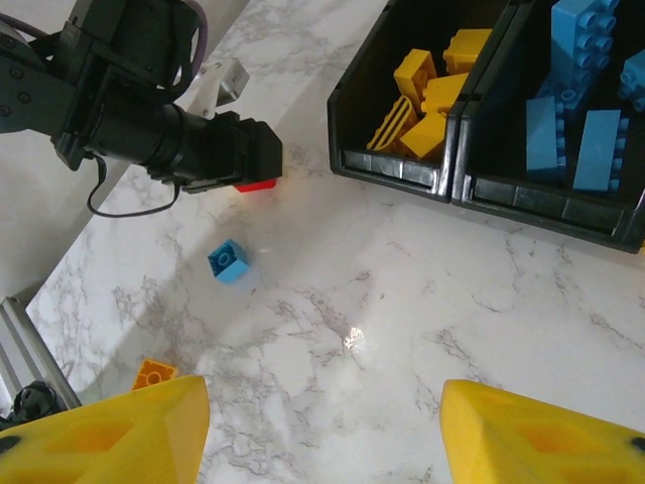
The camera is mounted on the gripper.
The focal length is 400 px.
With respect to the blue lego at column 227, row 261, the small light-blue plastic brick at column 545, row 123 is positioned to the right in the frame.
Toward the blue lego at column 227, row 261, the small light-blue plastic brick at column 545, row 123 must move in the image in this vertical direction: down.
